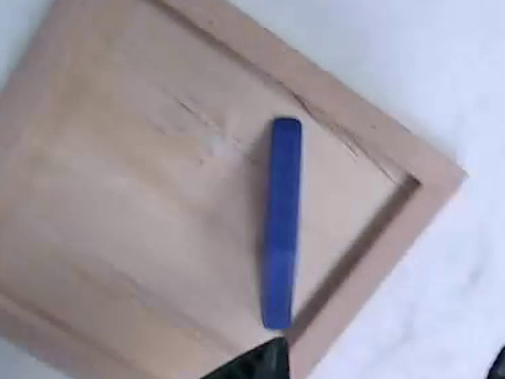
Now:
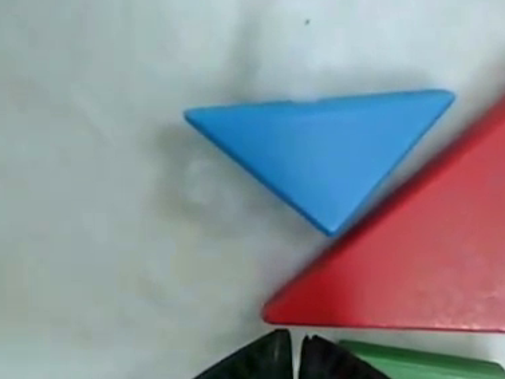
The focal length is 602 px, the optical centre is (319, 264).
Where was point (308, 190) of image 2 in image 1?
out of view
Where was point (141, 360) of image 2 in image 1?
out of view
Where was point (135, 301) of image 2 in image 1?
out of view
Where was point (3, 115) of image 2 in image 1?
out of view
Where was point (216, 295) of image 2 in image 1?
out of view
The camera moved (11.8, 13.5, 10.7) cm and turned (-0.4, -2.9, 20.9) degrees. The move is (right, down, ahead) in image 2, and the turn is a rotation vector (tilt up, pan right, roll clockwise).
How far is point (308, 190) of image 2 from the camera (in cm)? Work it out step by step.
In image 1: out of view, so can't triangulate
Depth by eye ≈ 11.0 cm
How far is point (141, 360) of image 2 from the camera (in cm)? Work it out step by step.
In image 1: out of view, so can't triangulate
Depth by eye ≈ 12.7 cm
